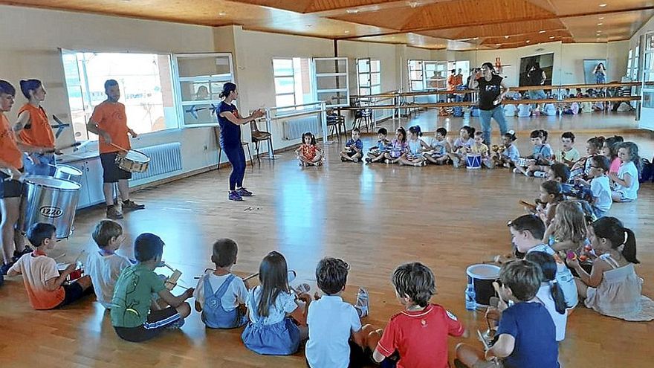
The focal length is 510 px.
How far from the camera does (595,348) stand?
255cm

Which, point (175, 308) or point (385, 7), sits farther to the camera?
point (385, 7)

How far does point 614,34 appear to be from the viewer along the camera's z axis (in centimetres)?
1541

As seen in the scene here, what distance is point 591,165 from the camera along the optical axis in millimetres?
4848

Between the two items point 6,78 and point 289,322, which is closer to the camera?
point 289,322

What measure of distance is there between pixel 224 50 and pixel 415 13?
452 centimetres

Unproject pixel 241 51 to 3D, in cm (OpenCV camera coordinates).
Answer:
(-146, -228, 884)

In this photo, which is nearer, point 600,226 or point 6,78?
point 600,226

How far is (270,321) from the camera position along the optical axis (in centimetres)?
267

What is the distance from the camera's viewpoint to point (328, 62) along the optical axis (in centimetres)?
1216

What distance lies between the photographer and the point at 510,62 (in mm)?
20578

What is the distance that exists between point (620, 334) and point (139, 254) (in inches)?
101

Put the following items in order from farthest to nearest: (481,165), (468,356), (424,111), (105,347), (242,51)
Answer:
(424,111) > (242,51) > (481,165) > (105,347) > (468,356)

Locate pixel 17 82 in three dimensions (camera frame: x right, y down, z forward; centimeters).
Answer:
(-334, -109, 555)

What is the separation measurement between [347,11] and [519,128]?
580 cm

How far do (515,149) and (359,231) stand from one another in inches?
142

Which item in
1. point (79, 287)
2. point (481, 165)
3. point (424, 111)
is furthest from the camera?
point (424, 111)

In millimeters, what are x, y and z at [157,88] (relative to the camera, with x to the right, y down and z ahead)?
(-2721, -1524, 8227)

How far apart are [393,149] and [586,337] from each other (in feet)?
18.6

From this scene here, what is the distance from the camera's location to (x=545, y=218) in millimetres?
3852

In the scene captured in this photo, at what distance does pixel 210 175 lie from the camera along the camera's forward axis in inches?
324

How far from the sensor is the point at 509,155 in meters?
7.21

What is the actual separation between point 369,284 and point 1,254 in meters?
3.19
